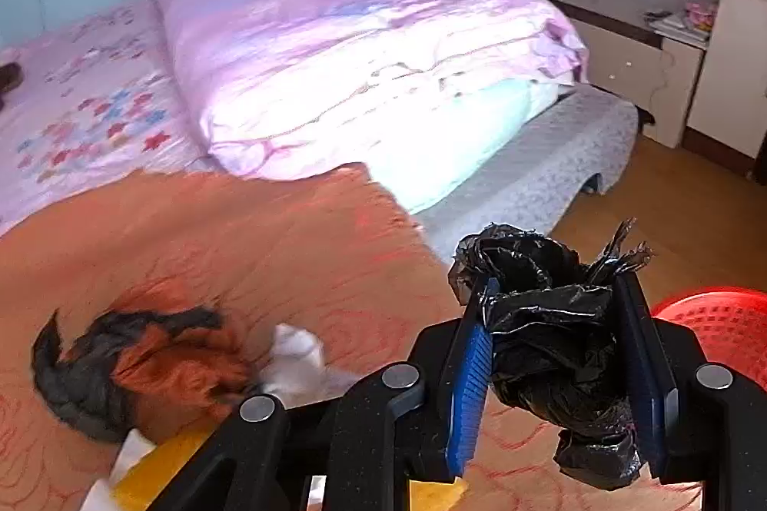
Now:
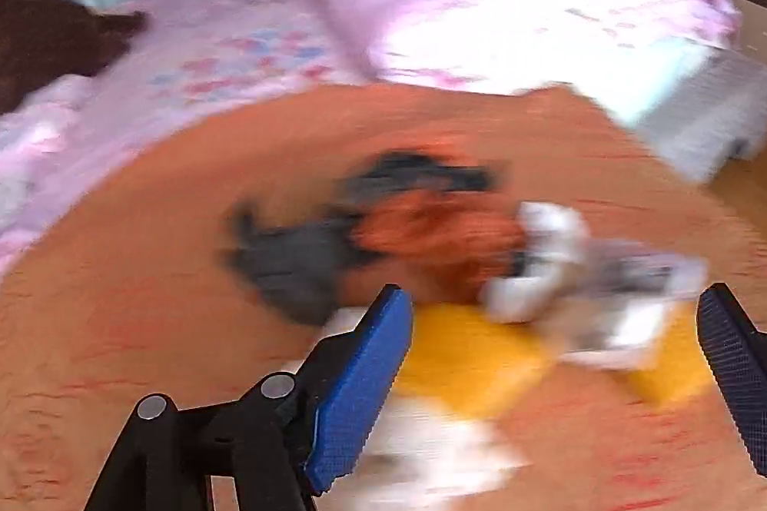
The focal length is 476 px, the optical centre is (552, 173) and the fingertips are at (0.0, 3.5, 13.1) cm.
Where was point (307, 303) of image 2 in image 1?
[98, 428]
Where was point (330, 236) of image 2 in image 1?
[101, 371]
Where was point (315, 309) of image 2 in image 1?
[108, 432]
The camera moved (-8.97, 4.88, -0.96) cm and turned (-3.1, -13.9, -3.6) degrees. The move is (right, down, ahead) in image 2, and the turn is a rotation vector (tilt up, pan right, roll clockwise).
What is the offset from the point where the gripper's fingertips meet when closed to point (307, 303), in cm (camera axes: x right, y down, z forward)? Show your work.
Match in image 1: (98, 428)
Lens distortion: too large to triangulate
Depth ≈ 20.3 cm
Right of the camera ≈ -11.9 cm
Down from the camera ≈ 6.3 cm
From the fingertips = (right, down, depth) - fingertips = (-11.9, 6.3, 20.3) - (0.0, 3.5, 13.1) = (-11.9, 2.8, 7.2) cm
Between the fingers? no
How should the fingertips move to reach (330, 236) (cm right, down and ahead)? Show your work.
Match in image 1: (101, 371)
Lens distortion: too large to triangulate
Depth ≈ 21.9 cm
Right of the camera ≈ -11.1 cm
Down from the camera ≈ 3.1 cm
From the fingertips = (right, down, depth) - fingertips = (-11.1, 3.1, 21.9) - (0.0, 3.5, 13.1) = (-11.1, -0.4, 8.8) cm
Between the fingers? no
